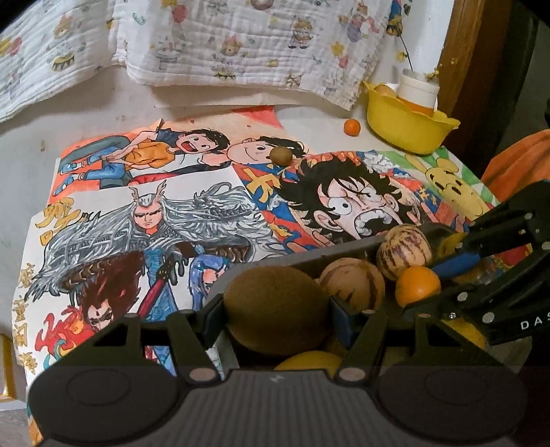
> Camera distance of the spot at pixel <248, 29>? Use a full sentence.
Seen from the camera, the spot at pixel <248, 29> lies at a depth of 11.2 inches.
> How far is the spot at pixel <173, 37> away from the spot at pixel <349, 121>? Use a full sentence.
The Euclidean distance from the spot at pixel <173, 37> to the spot at pixel <349, 121> measures 13.8 inches.
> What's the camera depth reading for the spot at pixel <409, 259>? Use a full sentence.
The camera sees the spot at pixel <409, 259> at a depth of 7.5 inches.
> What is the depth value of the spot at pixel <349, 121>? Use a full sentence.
Measured from the camera, the spot at pixel <349, 121> is 17.5 inches away.
